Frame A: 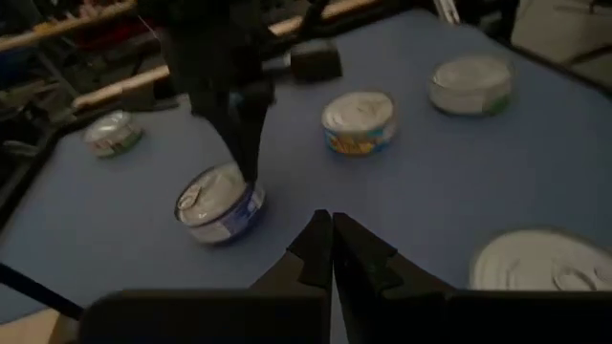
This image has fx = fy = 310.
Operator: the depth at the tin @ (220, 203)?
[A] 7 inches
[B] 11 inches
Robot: [B]
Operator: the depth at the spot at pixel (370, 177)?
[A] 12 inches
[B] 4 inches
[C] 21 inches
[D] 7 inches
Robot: [A]
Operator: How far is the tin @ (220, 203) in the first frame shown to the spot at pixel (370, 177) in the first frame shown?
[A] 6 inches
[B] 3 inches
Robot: [A]
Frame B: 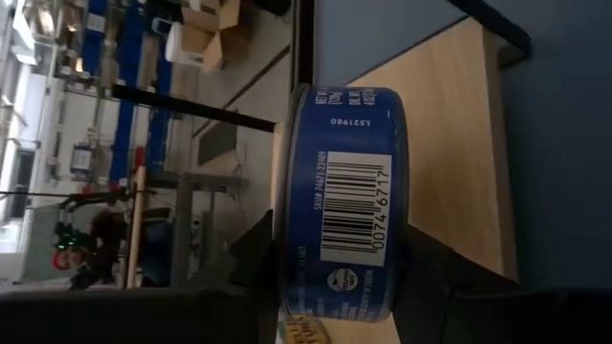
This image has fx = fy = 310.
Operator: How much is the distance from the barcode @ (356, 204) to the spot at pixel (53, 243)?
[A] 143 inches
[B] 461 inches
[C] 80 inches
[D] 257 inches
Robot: [A]
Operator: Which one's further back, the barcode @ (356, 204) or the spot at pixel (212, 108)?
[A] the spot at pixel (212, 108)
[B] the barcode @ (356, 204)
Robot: [A]
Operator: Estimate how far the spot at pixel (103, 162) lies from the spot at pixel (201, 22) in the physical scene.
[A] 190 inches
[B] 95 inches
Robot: [B]
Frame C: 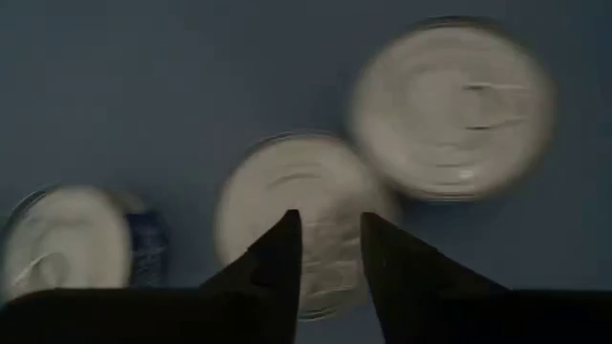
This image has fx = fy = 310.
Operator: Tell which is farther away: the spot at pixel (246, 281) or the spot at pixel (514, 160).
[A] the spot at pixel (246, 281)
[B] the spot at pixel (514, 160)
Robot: [B]
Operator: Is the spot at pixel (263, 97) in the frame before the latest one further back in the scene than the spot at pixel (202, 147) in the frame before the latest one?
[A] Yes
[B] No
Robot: [B]
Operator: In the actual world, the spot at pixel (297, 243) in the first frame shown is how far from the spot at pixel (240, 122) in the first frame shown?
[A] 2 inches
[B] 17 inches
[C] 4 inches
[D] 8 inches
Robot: [D]
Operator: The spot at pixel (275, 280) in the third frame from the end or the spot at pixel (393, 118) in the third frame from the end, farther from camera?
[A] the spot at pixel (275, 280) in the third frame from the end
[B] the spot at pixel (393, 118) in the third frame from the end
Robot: [B]
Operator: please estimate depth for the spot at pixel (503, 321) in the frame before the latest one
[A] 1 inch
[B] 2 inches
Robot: [B]
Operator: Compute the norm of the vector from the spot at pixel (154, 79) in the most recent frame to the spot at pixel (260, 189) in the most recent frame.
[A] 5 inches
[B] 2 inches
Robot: [A]
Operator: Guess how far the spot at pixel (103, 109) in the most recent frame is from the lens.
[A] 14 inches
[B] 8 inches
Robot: [B]
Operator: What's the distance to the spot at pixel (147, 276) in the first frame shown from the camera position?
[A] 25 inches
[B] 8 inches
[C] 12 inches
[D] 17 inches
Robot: [C]
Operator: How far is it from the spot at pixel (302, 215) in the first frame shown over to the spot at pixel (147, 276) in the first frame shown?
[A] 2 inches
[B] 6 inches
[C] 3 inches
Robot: [B]
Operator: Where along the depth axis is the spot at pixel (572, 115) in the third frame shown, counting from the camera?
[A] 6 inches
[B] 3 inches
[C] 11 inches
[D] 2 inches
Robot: [A]
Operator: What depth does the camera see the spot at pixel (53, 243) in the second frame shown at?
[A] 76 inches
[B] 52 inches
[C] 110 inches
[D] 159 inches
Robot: [C]
